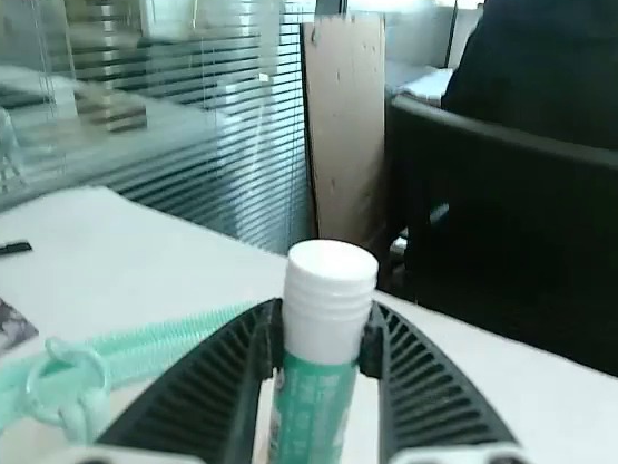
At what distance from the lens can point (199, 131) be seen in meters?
1.084

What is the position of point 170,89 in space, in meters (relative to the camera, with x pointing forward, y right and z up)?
(1.001, -0.269, 0.278)

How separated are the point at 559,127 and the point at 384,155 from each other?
980 millimetres

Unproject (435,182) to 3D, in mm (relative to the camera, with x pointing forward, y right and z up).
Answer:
(673, 172, 67)

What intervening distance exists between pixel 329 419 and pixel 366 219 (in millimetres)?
1463

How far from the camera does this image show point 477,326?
0.816 metres

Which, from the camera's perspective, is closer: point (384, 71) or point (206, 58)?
point (206, 58)

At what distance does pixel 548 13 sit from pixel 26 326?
0.707m

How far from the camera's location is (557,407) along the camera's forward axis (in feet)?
1.427

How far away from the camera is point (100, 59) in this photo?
2.841ft

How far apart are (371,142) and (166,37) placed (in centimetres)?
72.5

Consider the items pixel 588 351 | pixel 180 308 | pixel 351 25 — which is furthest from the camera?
pixel 351 25

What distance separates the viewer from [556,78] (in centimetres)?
64.0

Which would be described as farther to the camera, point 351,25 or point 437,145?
point 351,25

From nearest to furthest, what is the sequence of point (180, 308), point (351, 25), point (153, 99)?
point (180, 308), point (153, 99), point (351, 25)

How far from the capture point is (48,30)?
2.564 ft

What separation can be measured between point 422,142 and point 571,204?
7.53 inches

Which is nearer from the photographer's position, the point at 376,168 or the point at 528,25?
the point at 528,25

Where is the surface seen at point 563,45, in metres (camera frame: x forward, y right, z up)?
(0.632, 0.328, 0.240)

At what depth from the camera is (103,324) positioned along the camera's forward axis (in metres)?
0.522

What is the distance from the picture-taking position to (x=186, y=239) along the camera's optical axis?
688mm

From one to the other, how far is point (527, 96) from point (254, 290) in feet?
1.460

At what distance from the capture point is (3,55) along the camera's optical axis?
29.17 inches
